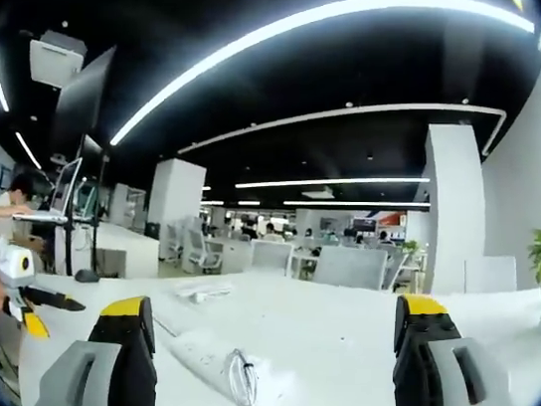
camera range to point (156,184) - 4.4 m
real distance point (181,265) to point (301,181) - 3.2 m
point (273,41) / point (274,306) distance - 2.3 m
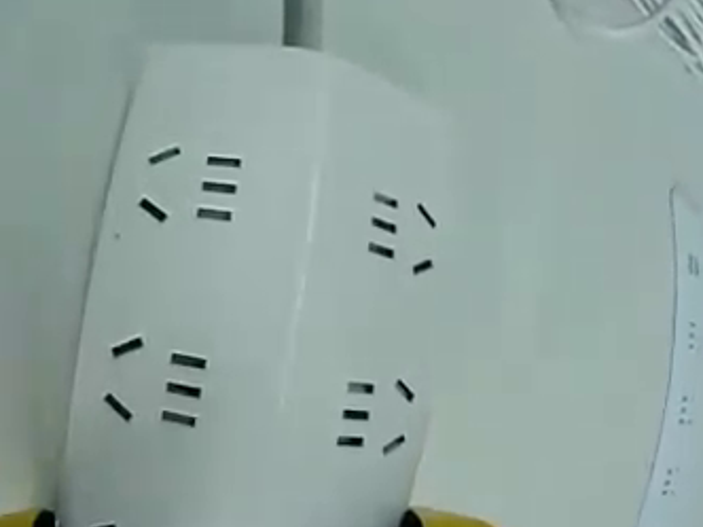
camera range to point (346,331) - 0.1 m
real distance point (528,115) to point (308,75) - 0.1 m
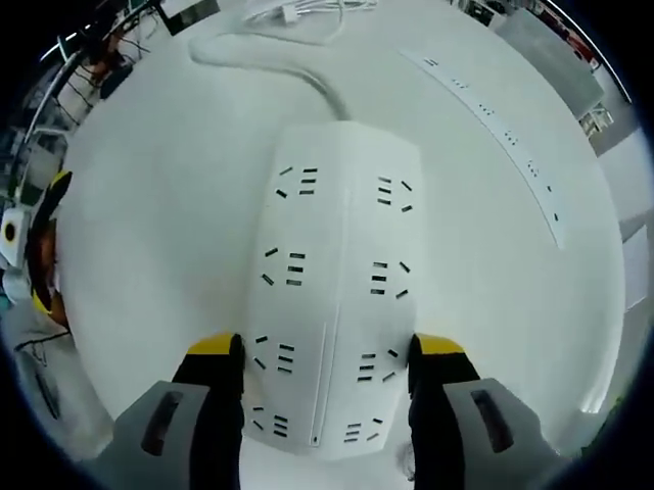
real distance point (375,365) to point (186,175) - 0.2 m
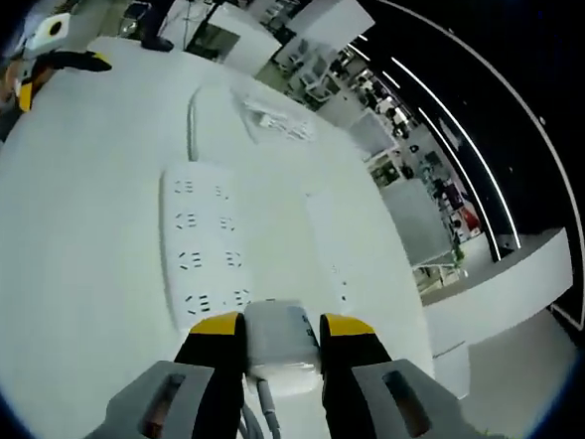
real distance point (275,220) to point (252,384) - 0.3 m
